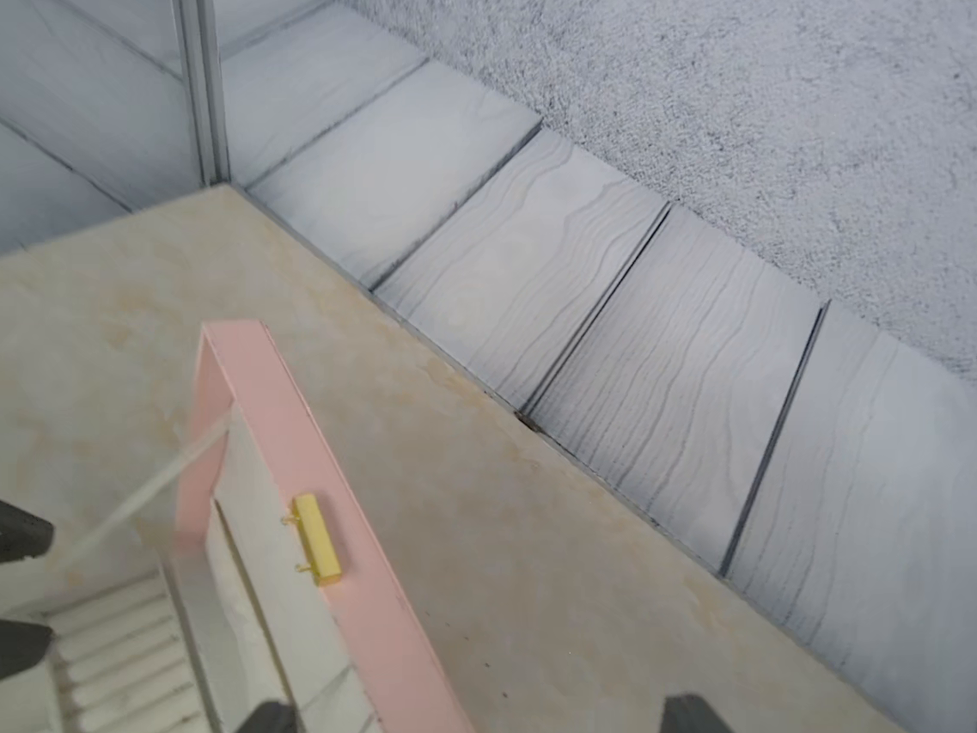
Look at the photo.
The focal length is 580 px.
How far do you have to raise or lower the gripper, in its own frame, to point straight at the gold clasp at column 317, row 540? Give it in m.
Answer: Move 0.054 metres down.
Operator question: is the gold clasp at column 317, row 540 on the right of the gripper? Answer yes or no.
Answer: No
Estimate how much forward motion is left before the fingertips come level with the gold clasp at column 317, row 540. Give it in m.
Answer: That'd be 0.097 metres.
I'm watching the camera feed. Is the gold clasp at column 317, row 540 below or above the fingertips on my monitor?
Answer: In the camera image, the gold clasp at column 317, row 540 is above the fingertips.
